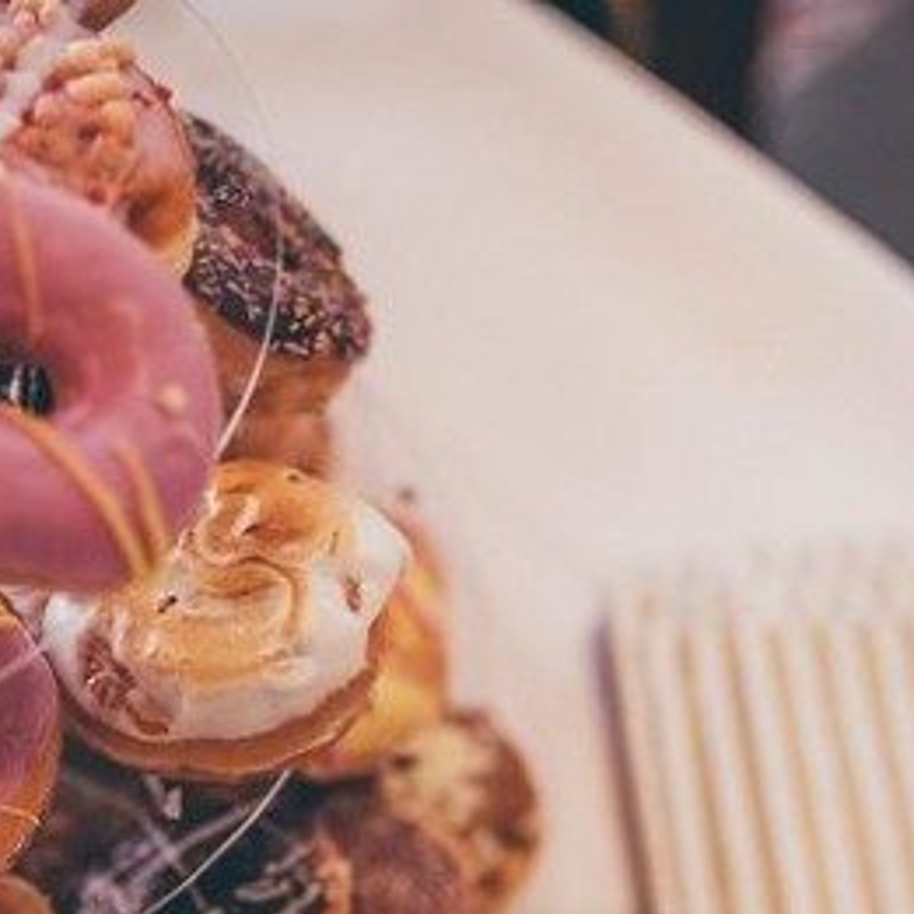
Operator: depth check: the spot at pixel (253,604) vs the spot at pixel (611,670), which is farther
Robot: The farther one is the spot at pixel (611,670).
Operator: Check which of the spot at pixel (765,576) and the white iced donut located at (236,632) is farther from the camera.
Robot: The spot at pixel (765,576) lies farther out.
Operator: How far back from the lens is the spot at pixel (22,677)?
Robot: Around 58.7 cm.
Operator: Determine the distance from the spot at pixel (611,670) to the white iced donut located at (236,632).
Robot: It's about 25.8 cm.
